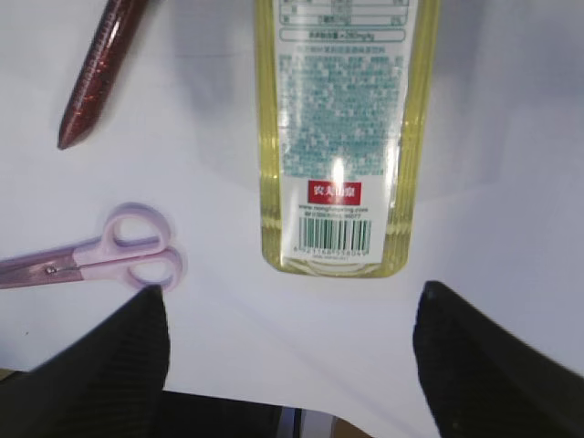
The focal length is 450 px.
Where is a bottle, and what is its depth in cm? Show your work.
Location: (335, 136)
Endpoints: (259, 138), (422, 138)
Apparent span = 422 - 259 = 163 px
True span ≈ 5.5 cm
Depth = focal length * true span / apparent span = 450 * 5.5 / 163 = 15.2 cm
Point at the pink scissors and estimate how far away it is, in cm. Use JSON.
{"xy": [99, 255], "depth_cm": 24.7}
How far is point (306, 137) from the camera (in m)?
0.146
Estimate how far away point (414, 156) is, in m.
0.153
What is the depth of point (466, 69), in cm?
19.1
